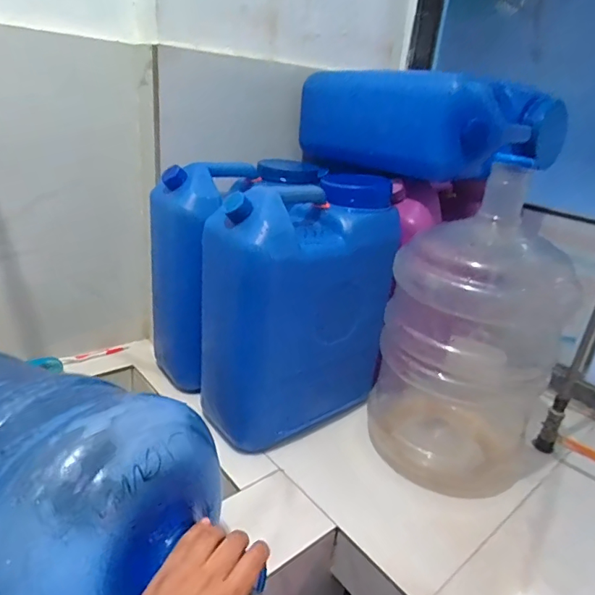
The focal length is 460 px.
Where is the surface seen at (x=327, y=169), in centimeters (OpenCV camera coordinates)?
(6.2, -26.7, 95.3)

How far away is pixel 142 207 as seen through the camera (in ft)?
3.05

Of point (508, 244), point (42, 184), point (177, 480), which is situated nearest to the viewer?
point (177, 480)

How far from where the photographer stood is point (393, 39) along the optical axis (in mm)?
1063

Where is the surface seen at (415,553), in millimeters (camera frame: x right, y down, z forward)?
(158, 341, 612)

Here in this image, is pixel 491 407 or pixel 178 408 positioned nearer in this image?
pixel 178 408

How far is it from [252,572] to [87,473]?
0.507 ft

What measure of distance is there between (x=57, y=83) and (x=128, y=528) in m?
0.72

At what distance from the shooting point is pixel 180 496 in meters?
0.42

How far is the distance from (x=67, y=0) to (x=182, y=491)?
3.034ft

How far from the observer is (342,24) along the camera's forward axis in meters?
1.09

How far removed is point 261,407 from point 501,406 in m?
0.39

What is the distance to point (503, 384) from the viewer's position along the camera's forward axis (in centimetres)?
74.3

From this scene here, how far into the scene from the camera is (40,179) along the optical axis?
2.672 ft

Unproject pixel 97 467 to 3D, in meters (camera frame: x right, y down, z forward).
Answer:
(-0.161, 0.137, 0.370)

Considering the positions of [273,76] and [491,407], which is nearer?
[491,407]

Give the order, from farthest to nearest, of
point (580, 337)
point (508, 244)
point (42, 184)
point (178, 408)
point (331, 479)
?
point (580, 337) → point (42, 184) → point (331, 479) → point (508, 244) → point (178, 408)

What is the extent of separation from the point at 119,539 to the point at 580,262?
1.03m

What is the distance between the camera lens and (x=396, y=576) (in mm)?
590

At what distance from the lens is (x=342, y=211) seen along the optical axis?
74.3cm

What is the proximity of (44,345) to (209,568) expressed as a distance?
685mm

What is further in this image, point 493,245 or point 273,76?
point 273,76

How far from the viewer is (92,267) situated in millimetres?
920
